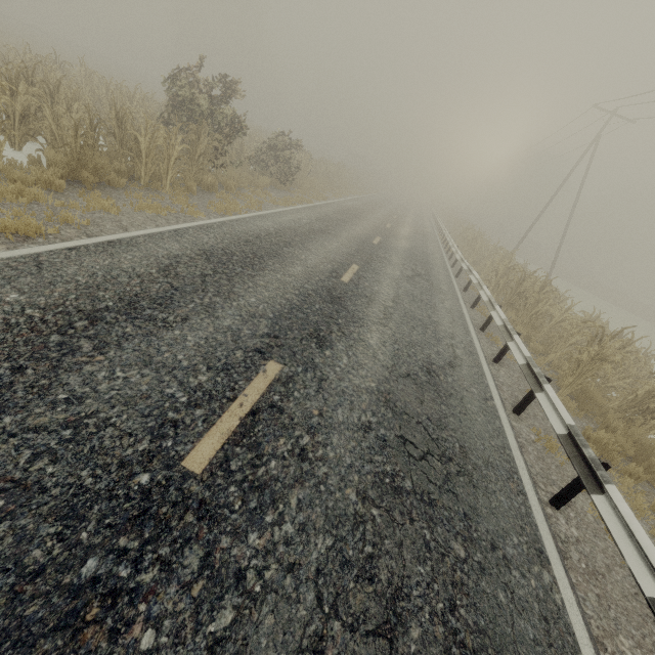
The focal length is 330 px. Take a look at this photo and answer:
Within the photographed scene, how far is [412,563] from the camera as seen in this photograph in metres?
2.71

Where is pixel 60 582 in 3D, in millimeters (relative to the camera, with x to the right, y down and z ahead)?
(-1464, 1402, 1798)

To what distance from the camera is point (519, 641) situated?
256cm

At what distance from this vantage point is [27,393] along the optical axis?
2.62 m

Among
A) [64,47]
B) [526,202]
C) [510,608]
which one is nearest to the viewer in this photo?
[510,608]

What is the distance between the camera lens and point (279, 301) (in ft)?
18.5

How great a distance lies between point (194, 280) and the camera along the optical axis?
5172 millimetres

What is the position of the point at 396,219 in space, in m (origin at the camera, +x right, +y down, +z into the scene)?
(4.89, -7.64, 23.17)

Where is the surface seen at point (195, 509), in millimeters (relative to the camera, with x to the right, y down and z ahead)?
(-953, 1316, 2373)

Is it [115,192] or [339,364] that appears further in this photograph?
[115,192]

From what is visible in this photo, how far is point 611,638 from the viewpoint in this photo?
3.09m

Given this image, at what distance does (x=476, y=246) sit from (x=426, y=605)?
2109 centimetres

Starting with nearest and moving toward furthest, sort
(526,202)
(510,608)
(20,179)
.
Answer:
1. (510,608)
2. (20,179)
3. (526,202)

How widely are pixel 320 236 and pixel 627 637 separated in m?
10.0

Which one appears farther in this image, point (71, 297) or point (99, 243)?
point (99, 243)

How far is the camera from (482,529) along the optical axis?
332cm

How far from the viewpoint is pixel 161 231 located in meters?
6.44

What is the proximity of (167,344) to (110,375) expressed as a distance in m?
0.72

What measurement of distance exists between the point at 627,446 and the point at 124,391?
26.3 feet

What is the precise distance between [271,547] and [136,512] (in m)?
0.96

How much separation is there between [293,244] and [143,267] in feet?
14.7

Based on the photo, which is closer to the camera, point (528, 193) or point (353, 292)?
point (353, 292)

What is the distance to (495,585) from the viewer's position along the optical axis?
287 centimetres
